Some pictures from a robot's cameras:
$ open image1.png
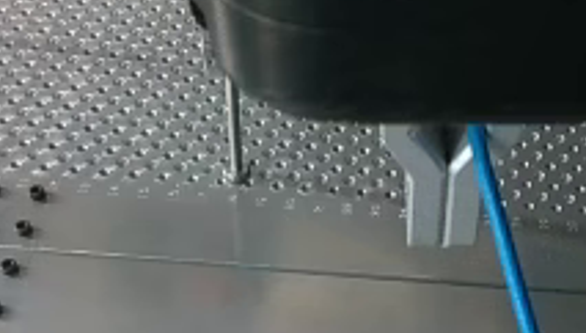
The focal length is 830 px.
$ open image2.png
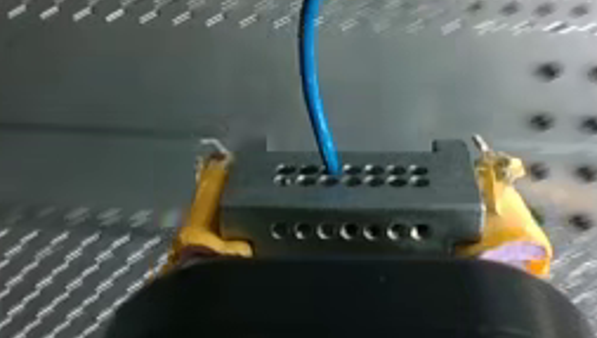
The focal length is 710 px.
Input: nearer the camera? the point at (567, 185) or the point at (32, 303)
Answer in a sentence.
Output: Between the point at (567, 185) and the point at (32, 303), the one that comes first in depth is the point at (567, 185).
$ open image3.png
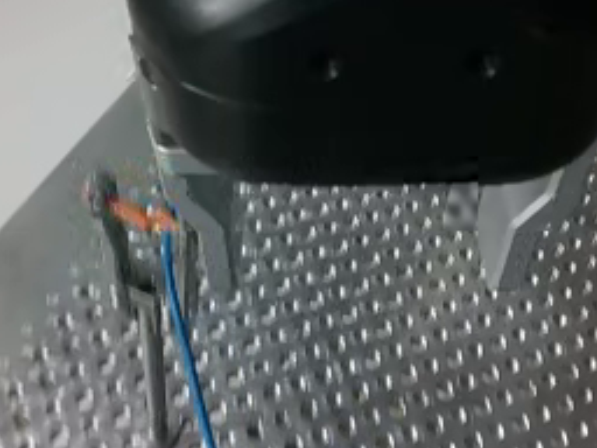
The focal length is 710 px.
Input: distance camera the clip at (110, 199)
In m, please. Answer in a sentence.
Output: The z-distance from the camera to the clip at (110, 199) is 0.209 m.
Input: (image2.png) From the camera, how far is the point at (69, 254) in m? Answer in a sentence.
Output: The scene depth at the point at (69, 254) is 0.499 m.
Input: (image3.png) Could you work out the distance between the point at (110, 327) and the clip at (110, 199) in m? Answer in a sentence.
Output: A string stretched from the point at (110, 327) to the clip at (110, 199) would measure 0.172 m.
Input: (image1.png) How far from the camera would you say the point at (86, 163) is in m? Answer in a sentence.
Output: The z-distance from the camera to the point at (86, 163) is 0.606 m.
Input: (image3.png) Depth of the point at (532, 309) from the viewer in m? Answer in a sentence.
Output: Along the camera's viewing axis, the point at (532, 309) is 0.402 m out.
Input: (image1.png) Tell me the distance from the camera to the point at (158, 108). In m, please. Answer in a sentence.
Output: The estimated depth of the point at (158, 108) from the camera is 0.643 m.
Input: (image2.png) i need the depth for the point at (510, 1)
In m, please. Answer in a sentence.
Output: The camera sees the point at (510, 1) at a depth of 0.420 m.
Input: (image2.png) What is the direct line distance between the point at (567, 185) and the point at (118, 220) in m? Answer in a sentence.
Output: Measured point to point, the point at (567, 185) and the point at (118, 220) are 0.296 m apart.
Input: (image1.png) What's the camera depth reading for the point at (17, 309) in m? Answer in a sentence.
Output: By my estimate, the point at (17, 309) is 0.527 m from the camera.
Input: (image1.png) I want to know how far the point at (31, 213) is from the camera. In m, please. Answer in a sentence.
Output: In camera coordinates, the point at (31, 213) has a depth of 0.577 m.
